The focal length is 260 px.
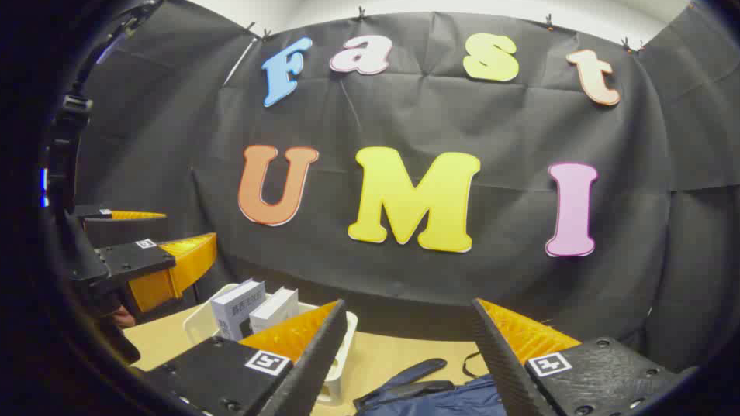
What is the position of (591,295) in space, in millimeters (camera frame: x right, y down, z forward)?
(663, 308, 515)

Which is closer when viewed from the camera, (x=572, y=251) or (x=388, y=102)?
(x=572, y=251)

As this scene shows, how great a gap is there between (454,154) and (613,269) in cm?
65.4

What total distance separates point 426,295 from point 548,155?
0.582m

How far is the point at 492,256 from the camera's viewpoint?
62.5 centimetres

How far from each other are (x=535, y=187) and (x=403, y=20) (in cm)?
86.5

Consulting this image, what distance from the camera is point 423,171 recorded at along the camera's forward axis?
70.4cm

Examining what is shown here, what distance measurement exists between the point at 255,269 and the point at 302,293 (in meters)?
0.209

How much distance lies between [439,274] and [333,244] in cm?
33.3

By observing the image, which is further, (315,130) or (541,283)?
(315,130)

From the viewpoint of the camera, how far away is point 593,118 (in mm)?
522

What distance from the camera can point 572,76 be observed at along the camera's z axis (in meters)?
0.541

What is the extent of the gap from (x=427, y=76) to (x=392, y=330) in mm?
928

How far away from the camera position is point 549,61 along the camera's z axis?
1.884 feet

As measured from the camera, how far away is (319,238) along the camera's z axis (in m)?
0.787

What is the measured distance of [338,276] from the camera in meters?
0.761

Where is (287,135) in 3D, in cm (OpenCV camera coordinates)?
(-29.6, -28.8, 83.6)

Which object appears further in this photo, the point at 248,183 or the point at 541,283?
the point at 248,183

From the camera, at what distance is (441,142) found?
69.2 cm

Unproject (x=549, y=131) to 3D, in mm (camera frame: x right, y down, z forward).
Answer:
(514, -264, 582)

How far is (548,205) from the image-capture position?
1.893 ft
